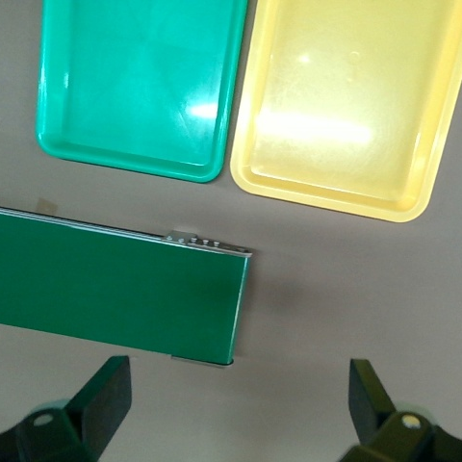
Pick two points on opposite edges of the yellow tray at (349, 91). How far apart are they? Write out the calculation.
Physical size ~ 26.2 cm
Edges: (245, 77), (451, 113)
Size in the image = sqrt((451 - 245)**2 + (113 - 77)**2) = 209 px
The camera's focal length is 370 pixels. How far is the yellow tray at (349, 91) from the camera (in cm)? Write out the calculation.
Depth = focal length * physical size / size in the image = 370 * 26.2 / 209 = 46.4 cm
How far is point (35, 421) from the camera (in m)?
0.103
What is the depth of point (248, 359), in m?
0.566
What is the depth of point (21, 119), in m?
0.511
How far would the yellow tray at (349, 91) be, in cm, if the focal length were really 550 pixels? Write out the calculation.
Depth = focal length * physical size / size in the image = 550 * 26.2 / 209 = 68.9 cm
